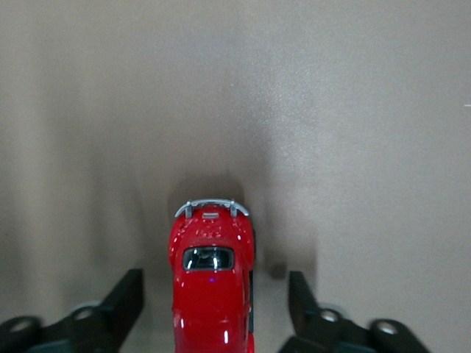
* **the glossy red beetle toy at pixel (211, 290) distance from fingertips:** 4.2 cm.
